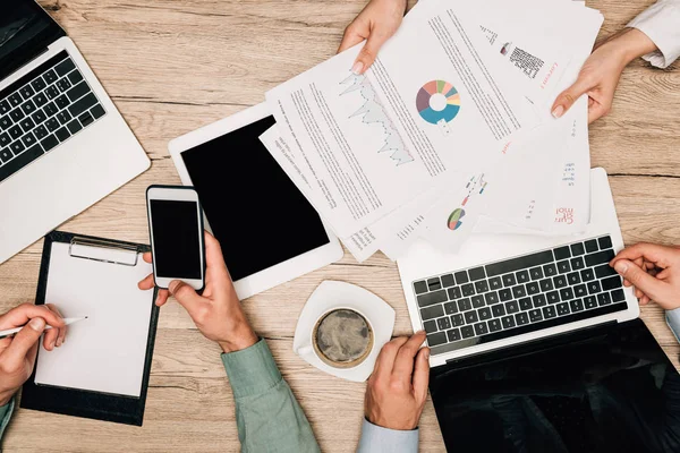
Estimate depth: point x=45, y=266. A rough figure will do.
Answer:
~105 centimetres
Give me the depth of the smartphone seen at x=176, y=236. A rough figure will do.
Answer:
~99 centimetres
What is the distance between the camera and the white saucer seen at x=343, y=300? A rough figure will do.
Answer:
~105 centimetres
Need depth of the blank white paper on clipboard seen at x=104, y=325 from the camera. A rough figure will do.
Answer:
~104 centimetres
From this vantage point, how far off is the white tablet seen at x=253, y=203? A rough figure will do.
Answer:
~103 centimetres
